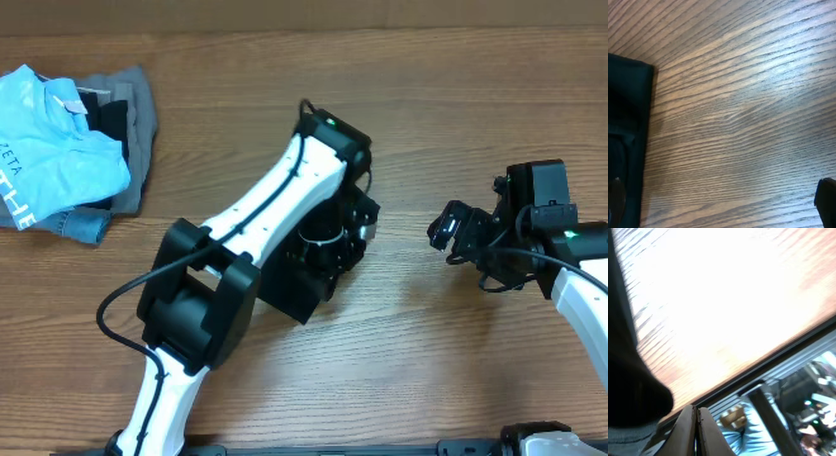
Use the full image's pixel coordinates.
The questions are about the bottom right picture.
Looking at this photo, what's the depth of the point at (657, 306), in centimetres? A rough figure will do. ~15 cm
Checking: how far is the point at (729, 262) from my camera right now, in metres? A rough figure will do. ~0.15 m
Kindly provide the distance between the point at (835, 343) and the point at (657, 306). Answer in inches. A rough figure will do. ~11 in
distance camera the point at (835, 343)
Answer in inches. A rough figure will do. ~13 in
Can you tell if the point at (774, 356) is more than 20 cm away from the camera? Yes
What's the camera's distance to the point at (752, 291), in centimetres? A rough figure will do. ~18 cm
